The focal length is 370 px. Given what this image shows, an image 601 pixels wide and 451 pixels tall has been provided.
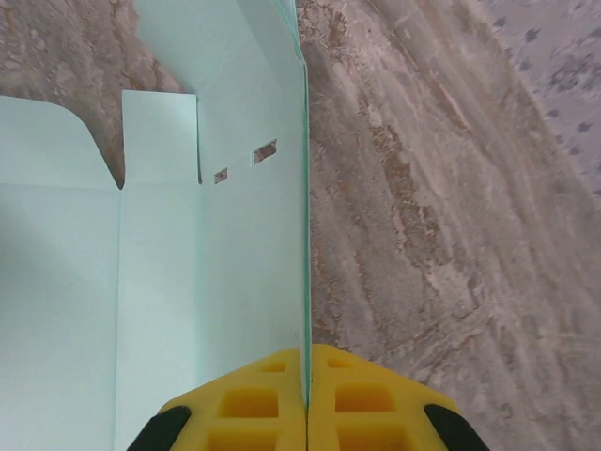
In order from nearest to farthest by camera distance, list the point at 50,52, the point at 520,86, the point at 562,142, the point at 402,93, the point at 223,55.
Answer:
the point at 223,55 < the point at 50,52 < the point at 402,93 < the point at 520,86 < the point at 562,142

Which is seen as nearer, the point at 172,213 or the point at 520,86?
the point at 172,213

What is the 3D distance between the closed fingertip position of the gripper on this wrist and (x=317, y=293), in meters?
0.144

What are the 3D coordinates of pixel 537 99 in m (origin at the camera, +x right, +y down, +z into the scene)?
(0.253, -0.136, 0.389)

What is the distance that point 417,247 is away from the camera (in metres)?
0.281

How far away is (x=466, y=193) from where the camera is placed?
31.5cm

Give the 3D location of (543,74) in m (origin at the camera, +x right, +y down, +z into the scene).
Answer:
(0.254, -0.159, 0.382)

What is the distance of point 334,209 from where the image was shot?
25.1 cm

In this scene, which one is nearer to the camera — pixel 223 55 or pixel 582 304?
pixel 223 55

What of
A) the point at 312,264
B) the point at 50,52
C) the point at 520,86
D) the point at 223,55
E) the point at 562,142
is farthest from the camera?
the point at 562,142

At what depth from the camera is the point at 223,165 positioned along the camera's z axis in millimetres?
176

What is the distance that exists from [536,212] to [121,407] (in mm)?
383

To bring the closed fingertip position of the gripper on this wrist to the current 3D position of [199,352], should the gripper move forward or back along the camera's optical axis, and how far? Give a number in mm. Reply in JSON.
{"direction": "forward", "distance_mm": 95}

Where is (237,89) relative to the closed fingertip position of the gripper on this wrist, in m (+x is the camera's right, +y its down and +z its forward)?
(-0.029, -0.094, 0.064)

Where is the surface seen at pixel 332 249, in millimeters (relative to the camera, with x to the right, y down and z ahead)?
(21, 16, 246)

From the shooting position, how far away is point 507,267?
32.9cm

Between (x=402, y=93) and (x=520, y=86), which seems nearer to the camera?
(x=402, y=93)

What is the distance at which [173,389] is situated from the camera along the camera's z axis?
0.185 metres

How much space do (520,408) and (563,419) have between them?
6.6 cm

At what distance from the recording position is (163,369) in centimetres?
18.5

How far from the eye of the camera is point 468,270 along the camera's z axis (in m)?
0.304

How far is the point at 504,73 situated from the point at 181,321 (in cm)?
37.6

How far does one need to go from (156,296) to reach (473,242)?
0.836ft

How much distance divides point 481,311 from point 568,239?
0.160 metres

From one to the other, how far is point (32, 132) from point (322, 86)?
0.574ft

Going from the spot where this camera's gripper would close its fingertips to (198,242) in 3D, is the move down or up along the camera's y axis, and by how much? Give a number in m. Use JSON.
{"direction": "up", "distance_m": 0.026}

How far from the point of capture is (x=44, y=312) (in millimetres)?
167
